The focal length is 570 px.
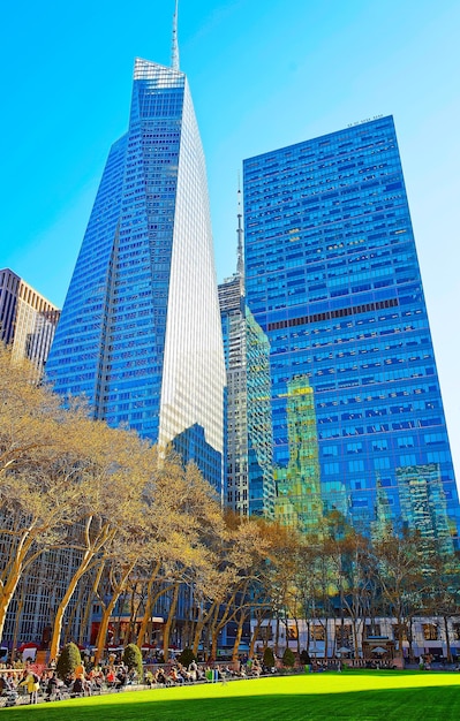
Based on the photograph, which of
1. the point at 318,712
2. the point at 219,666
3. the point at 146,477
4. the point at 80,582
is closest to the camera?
the point at 318,712

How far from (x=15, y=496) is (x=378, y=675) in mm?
32170

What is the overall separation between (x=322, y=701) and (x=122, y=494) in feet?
50.5

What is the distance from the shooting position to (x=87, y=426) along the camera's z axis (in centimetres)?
3159

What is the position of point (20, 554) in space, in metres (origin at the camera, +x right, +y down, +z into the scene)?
(-10.18, 9.43, 27.72)

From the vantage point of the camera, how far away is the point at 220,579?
45781mm

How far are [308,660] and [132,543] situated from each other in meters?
25.5

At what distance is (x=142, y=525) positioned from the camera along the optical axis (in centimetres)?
3428

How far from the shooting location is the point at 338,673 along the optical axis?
47.6 m

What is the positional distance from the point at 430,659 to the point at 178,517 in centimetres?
4275

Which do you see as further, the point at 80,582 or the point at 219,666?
the point at 80,582

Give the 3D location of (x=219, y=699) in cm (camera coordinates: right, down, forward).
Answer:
(-43, 1396, 2348)

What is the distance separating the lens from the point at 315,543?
74.0 metres

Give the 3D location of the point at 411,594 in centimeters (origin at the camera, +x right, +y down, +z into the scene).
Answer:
(2407, 3119, 7594)

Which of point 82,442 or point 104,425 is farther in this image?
point 104,425

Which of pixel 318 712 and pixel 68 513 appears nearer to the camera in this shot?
pixel 318 712

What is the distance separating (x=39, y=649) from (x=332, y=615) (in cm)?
4048

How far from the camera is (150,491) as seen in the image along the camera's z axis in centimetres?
4022

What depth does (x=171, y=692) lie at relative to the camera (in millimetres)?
27812

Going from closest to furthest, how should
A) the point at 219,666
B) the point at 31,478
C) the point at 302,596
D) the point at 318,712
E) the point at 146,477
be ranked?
the point at 318,712 → the point at 31,478 → the point at 146,477 → the point at 219,666 → the point at 302,596

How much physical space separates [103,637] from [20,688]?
1585 cm

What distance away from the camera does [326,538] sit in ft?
248

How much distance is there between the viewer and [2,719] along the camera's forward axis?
17.1m
